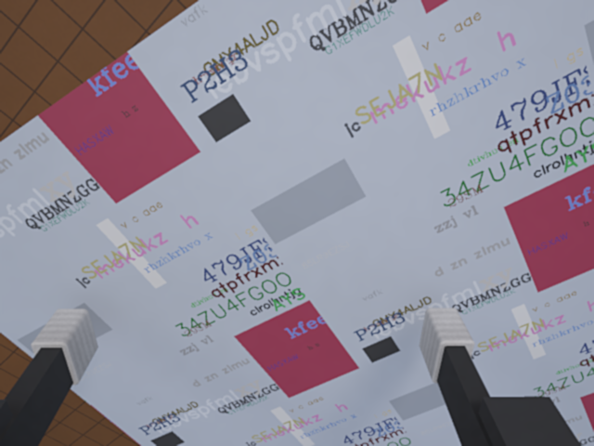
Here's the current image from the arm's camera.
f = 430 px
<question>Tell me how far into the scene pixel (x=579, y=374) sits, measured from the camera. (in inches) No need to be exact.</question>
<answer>It's 6 inches away.</answer>
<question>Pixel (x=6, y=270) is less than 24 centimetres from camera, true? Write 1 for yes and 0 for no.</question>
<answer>1</answer>
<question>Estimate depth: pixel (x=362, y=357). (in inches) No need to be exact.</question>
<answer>Around 6 inches.</answer>
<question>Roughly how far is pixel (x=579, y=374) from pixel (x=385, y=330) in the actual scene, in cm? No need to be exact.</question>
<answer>About 8 centimetres apart.</answer>
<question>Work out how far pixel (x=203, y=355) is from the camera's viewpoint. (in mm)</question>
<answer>Its depth is about 154 millimetres.</answer>
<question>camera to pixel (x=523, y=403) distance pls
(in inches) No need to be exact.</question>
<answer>The depth is 4 inches.</answer>
